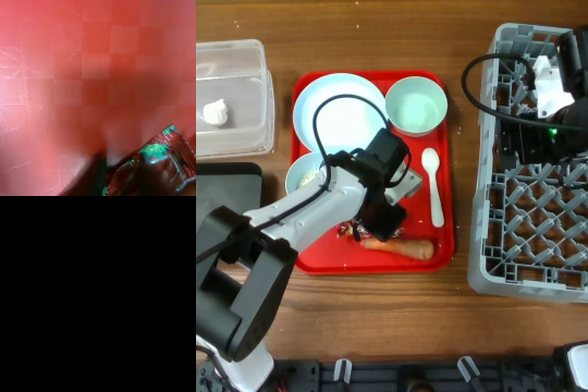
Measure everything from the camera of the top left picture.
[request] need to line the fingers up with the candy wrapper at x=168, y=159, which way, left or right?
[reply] right
